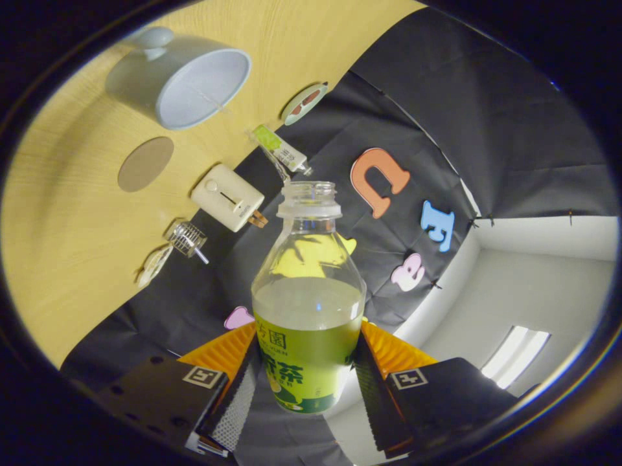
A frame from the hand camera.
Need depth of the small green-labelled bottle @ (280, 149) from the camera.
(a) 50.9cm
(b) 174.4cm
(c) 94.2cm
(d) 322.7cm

(a) 50.9cm

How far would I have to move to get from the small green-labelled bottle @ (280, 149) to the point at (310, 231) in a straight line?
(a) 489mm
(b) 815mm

(a) 489mm

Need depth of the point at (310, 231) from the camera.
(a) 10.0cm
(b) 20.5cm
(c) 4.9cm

(a) 10.0cm

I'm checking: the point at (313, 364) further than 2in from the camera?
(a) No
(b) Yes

(b) Yes

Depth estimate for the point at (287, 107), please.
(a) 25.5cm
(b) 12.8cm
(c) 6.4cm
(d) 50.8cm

(d) 50.8cm

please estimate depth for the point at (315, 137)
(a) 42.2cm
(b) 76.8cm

(b) 76.8cm

